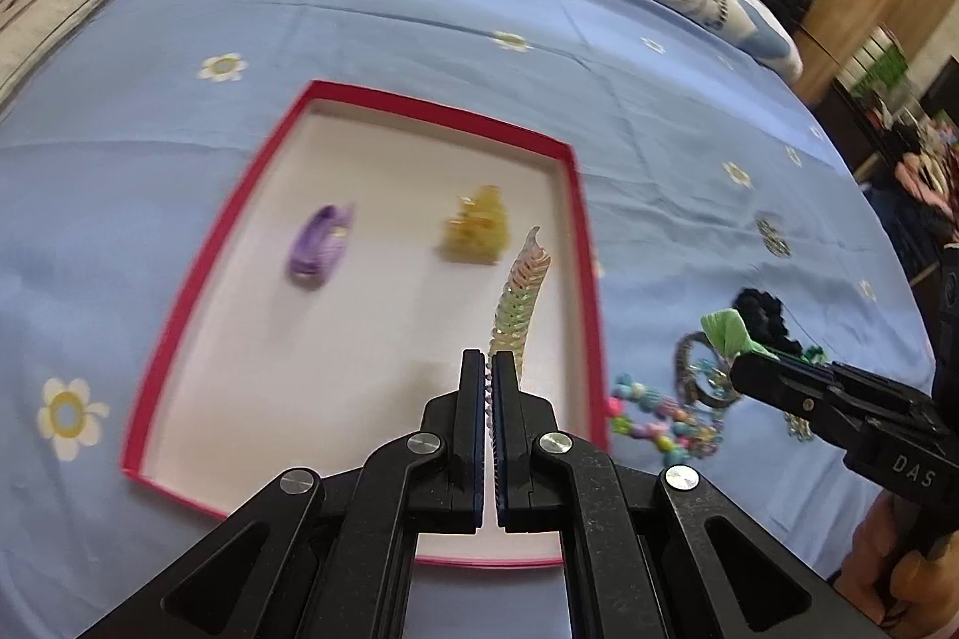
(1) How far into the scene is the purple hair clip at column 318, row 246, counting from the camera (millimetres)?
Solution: It's roughly 209 mm from the lens.
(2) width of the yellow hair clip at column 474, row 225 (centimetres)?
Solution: Around 3.7 cm, I'd say.
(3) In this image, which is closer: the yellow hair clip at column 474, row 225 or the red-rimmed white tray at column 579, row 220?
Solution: The nearer one is the yellow hair clip.
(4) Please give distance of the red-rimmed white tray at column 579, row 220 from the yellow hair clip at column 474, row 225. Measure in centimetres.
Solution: Roughly 7.9 cm.
